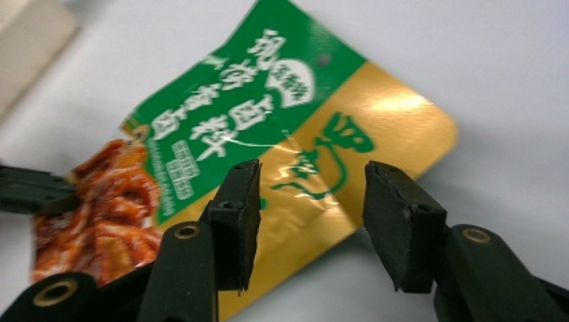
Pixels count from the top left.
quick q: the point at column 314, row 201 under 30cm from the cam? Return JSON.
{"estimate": true}

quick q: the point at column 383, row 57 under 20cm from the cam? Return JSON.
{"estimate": true}

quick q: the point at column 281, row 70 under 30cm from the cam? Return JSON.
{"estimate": true}

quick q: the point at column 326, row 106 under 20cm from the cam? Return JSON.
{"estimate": true}

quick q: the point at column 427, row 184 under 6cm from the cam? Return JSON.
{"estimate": false}

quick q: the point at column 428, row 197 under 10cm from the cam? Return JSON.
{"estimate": true}

